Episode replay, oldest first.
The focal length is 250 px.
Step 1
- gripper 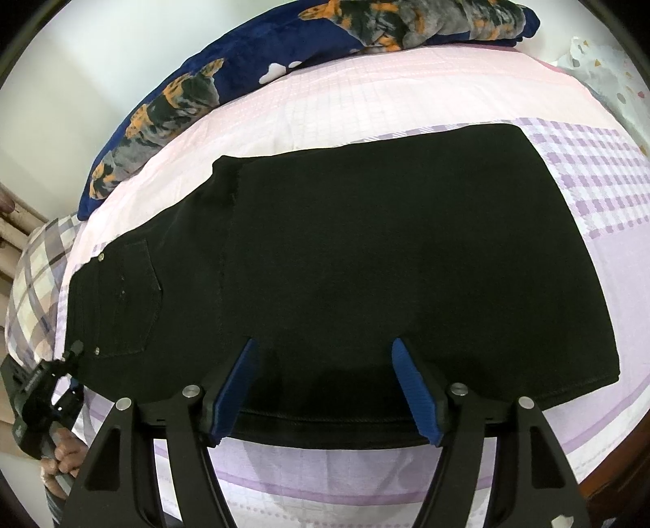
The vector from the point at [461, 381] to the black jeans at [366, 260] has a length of 8 cm.
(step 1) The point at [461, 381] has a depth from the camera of 10 cm.
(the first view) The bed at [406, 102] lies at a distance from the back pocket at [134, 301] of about 33 cm.
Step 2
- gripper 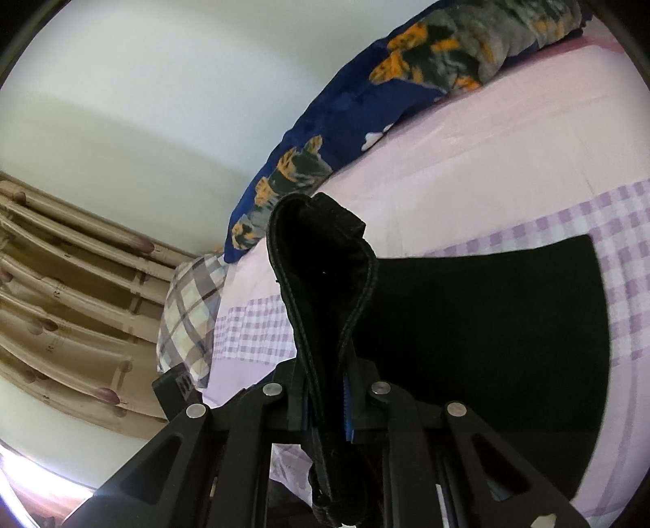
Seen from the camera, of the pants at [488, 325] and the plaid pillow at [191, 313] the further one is the plaid pillow.
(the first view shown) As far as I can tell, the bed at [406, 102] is 20 cm from the camera.
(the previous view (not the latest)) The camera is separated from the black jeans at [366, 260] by 13 cm.
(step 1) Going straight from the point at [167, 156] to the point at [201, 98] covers 11 cm.
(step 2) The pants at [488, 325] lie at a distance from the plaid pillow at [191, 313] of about 86 cm.
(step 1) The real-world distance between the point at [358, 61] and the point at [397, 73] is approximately 9 cm.
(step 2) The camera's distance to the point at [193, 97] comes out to 41 cm.
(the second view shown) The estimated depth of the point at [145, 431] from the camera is 81 cm.
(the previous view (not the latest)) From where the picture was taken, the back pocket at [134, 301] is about 19 cm away.
